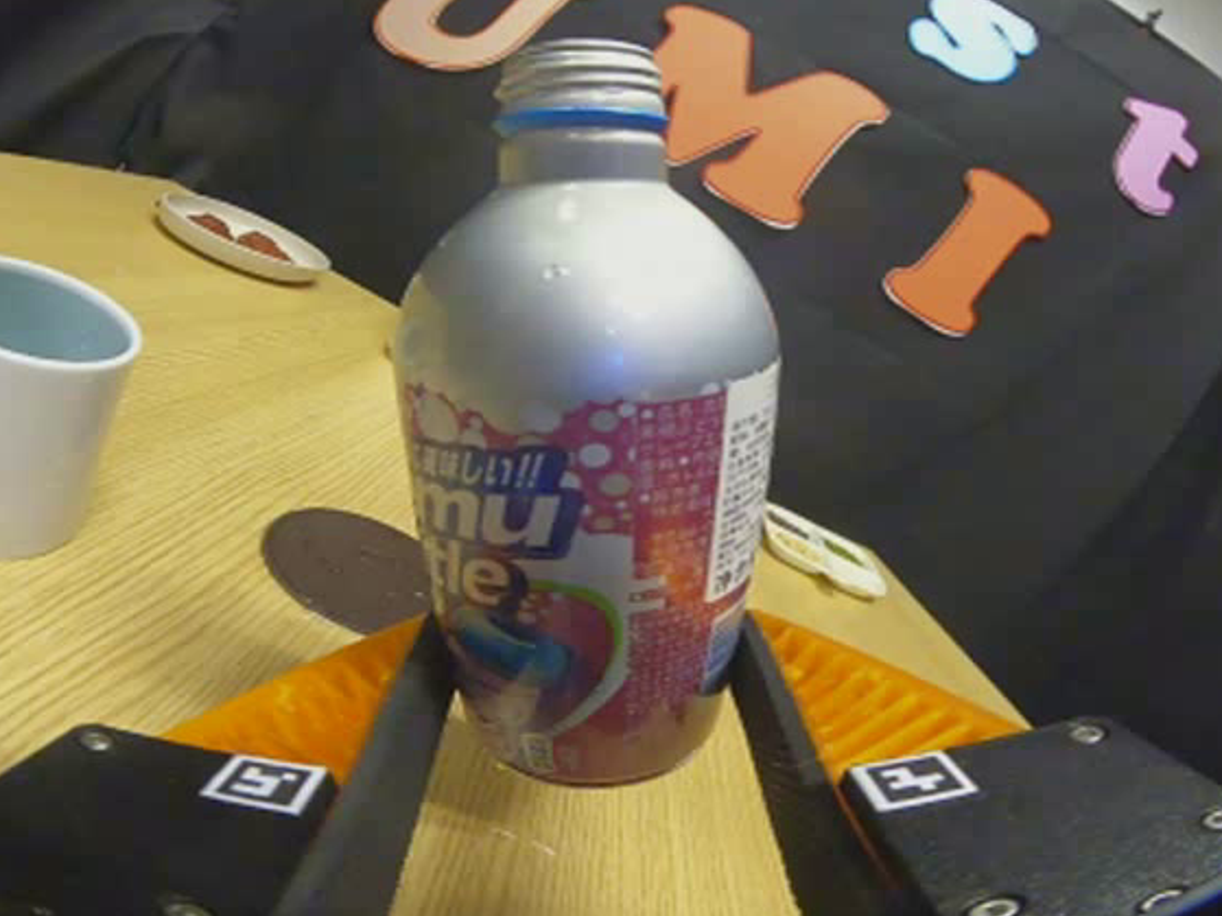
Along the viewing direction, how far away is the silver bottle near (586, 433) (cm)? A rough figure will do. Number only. 10
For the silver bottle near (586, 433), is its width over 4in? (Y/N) N
